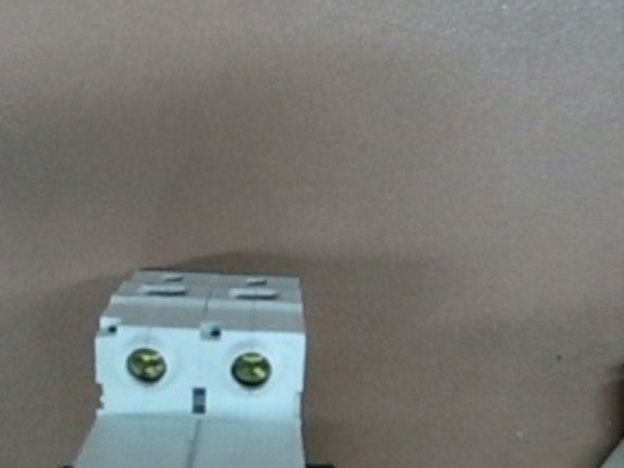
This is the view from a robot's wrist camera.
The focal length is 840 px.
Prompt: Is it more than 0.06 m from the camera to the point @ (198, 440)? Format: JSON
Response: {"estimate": true}

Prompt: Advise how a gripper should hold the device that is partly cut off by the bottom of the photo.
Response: Grip it firmly by its sides.

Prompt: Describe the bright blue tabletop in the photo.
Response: The surface isn't bright blue; it is a plain brownish colour.

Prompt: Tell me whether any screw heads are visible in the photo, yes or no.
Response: Yes, they are.

